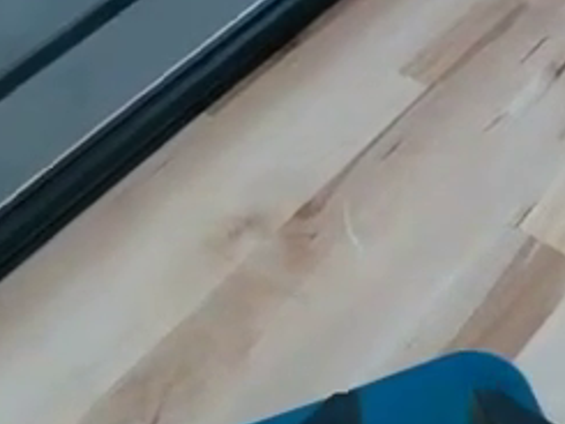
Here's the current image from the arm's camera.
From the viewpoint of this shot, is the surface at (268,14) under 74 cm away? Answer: Yes
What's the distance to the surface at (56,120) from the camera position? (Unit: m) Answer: About 1.85 m.
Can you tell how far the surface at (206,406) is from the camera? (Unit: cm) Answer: That's 32 cm.
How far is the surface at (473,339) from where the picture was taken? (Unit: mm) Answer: That's 310 mm.
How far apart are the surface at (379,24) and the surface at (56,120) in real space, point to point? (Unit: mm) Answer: I'd say 1508 mm.
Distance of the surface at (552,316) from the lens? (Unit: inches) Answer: Approximately 12 in.
